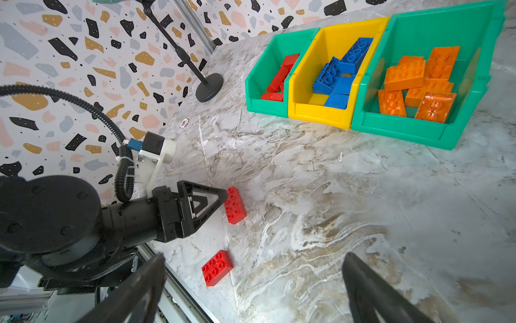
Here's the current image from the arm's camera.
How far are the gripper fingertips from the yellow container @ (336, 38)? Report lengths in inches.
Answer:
16 in
